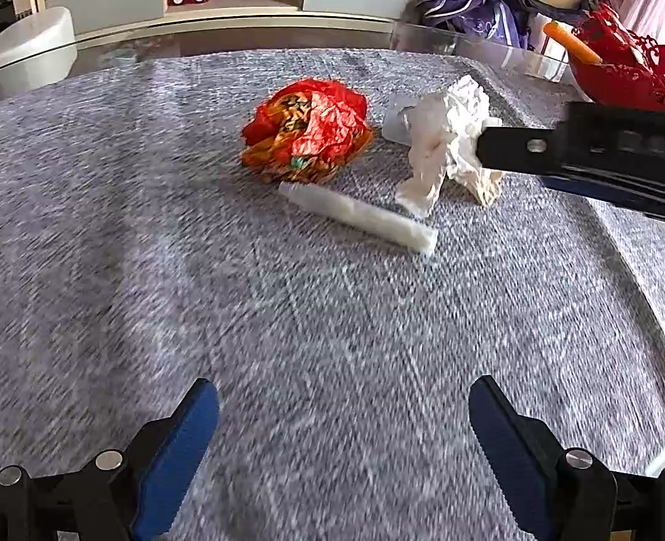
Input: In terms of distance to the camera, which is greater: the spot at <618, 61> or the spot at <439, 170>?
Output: the spot at <618, 61>
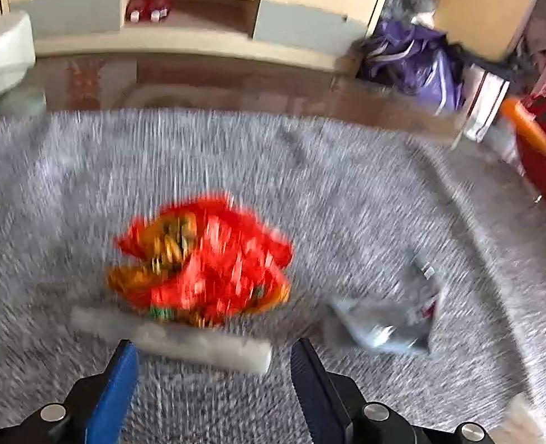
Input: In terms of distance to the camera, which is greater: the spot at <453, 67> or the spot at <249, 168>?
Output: the spot at <453, 67>
